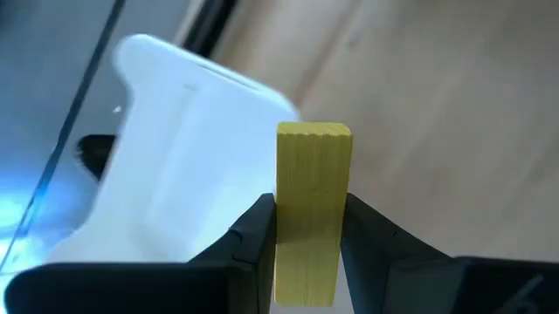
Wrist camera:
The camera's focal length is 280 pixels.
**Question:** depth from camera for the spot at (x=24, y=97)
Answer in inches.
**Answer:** 68.5 inches.

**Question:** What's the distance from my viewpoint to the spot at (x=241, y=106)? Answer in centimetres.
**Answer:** 23.5 centimetres.

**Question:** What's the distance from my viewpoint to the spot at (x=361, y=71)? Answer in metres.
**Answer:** 0.206 metres.

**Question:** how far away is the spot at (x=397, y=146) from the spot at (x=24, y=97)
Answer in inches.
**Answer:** 91.0 inches.

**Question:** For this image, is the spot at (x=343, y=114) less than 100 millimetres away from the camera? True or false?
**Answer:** False.

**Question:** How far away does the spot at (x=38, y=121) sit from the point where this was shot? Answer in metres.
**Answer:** 1.693 metres.

